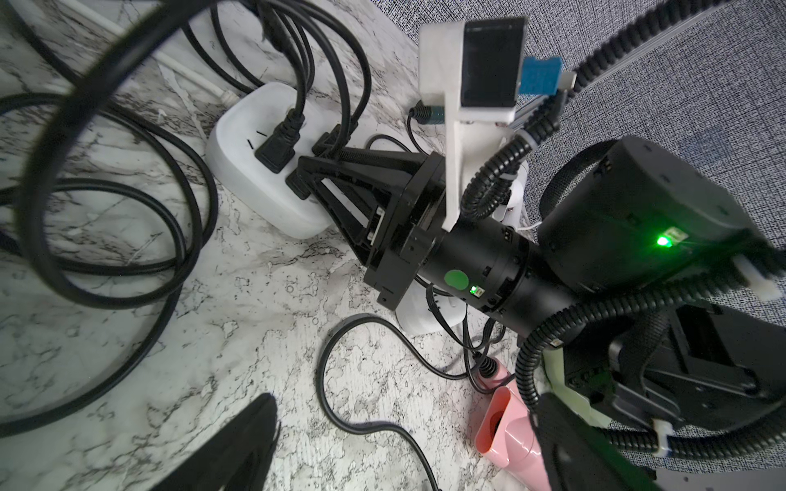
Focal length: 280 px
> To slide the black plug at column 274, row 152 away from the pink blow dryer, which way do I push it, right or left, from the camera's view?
left
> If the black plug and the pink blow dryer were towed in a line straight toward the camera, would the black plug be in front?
yes
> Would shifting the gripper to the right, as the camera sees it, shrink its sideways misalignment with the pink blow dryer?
yes
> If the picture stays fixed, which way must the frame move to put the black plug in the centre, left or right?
left
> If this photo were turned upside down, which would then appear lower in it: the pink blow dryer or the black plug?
the black plug
